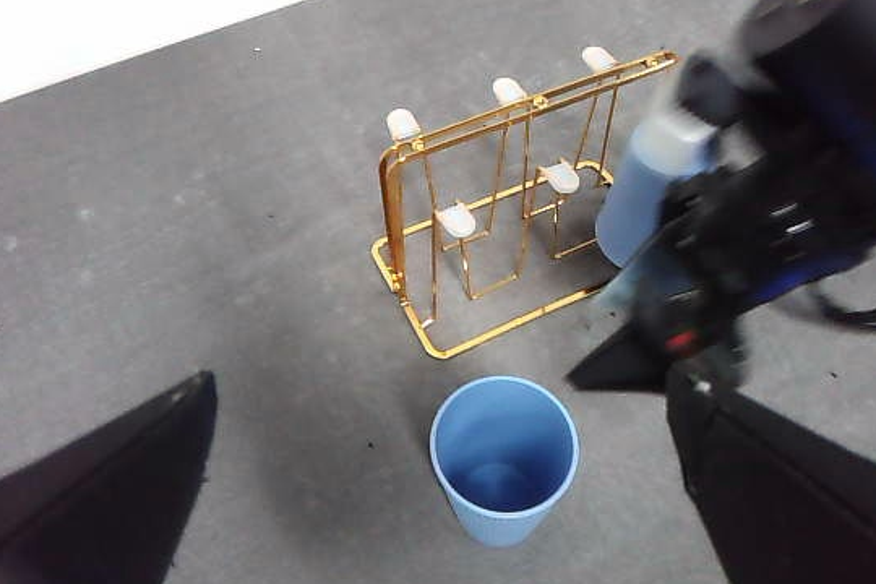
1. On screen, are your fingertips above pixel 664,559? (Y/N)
Y.
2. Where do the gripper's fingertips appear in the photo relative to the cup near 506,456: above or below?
Above.
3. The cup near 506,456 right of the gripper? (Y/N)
Y.
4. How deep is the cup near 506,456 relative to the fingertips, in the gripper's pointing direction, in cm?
30.3
